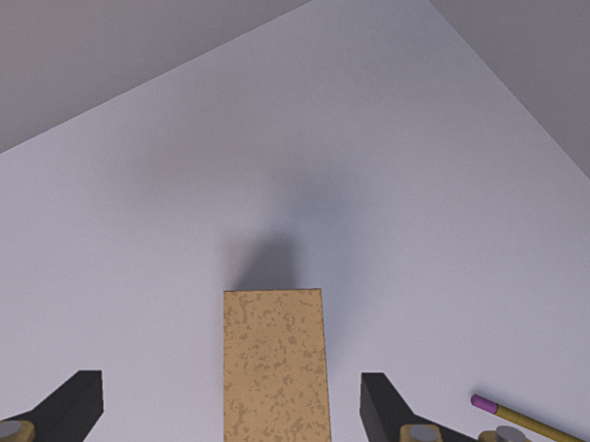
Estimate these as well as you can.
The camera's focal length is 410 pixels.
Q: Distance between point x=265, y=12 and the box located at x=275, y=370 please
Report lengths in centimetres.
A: 113.3 centimetres
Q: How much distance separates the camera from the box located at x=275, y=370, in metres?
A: 0.186 metres
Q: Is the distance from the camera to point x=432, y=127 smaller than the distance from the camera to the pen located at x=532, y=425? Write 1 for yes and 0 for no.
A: 0
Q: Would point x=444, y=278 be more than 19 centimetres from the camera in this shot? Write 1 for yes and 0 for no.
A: 1
